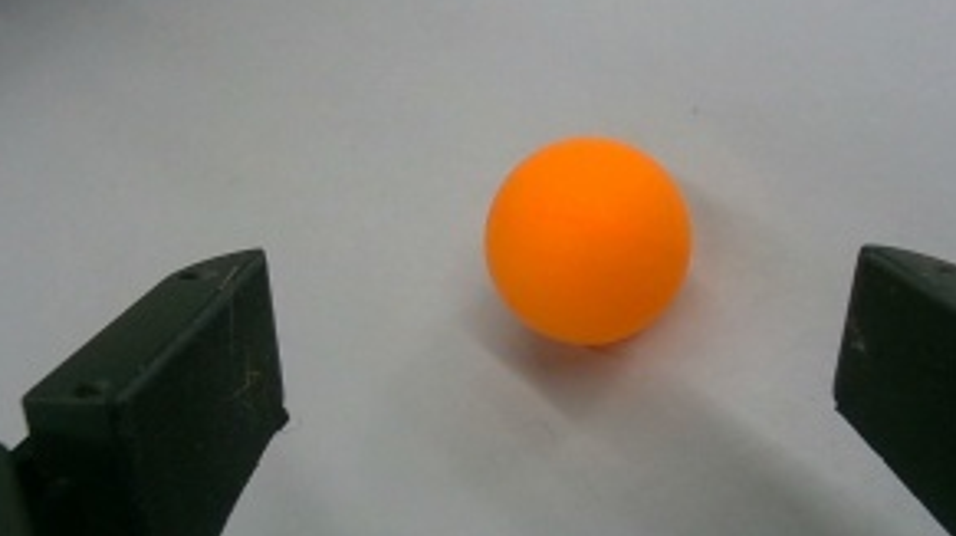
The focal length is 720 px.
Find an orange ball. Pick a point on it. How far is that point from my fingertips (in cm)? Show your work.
Where the fingertips would meet: at (564, 357), depth ~ 11.2 cm
Orange ball: at (589, 231), depth ~ 12.6 cm
Forward = object depth - fingertip depth = 12.6 - 11.2 = 1.4 cm
Right of the fingertips ~ 0.6 cm
Down from the fingertips ~ -2.1 cm
Straight-line distance = sqrt(forward**2 + right**2 + down**2) = sqrt(1.4**2 + 0.6**2 + (-2.1)**2) = 2.6 cm
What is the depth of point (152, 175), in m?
0.218
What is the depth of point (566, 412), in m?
0.143
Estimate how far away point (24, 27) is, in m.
0.292
